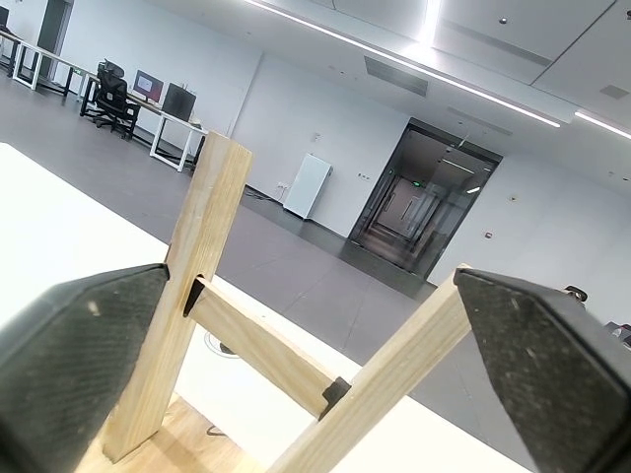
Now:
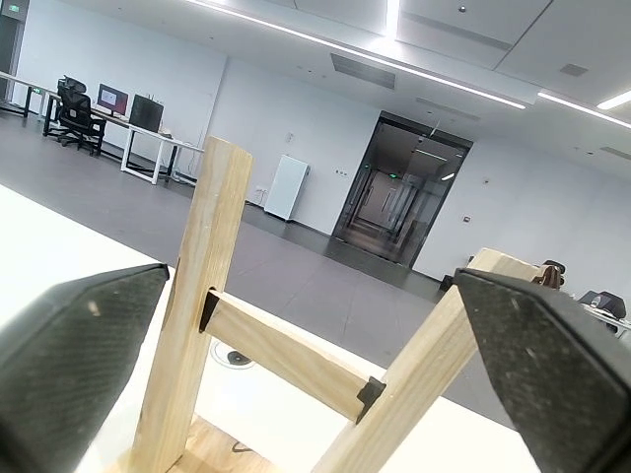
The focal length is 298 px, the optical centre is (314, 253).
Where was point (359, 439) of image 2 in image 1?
[317, 435]
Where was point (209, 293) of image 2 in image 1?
[196, 280]
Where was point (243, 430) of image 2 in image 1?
[223, 416]
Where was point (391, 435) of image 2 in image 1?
[349, 435]
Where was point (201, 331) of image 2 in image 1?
[185, 315]
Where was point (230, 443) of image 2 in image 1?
[205, 426]
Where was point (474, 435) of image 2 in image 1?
[458, 452]
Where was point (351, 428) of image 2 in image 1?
[314, 424]
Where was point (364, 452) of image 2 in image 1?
[321, 449]
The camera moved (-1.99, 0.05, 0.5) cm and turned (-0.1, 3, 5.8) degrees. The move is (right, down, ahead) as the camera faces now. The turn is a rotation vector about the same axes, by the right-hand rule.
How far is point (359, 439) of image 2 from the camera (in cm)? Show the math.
Same point in image 1: (317, 435)
Lens distortion: small
Without the rotation = (317, 435) rotated by (0.1, -3, -5.8) degrees = (320, 434)
Shift in x = 320 − 359 = -39 px
Pixels from centre = 320 − 314 = 6 px
Depth = (focal length × move right − pixels from centre × move ahead) / shift = (298 × (-1.99) − 6 × 0.5) / (-39) = (-593.02 − 3) / (-39) = -596.02 / (-39) = 15.3 cm
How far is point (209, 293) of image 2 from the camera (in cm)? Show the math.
Same point in image 1: (196, 280)
Lens distortion: small
Without the rotation = (196, 280) rotated by (0.1, -3, -5.8) degrees = (181, 293)
Shift in x = 181 − 209 = -28 px
Pixels from centre = 181 − 314 = -133 px
Depth = (focal length × move right − pixels from centre × move ahead) / shift = (298 × (-1.99) − (-133) × 0.5) / (-28) = (-593.02 − (-66.5)) / (-28) = -526.52 / (-28) = 18.8 cm
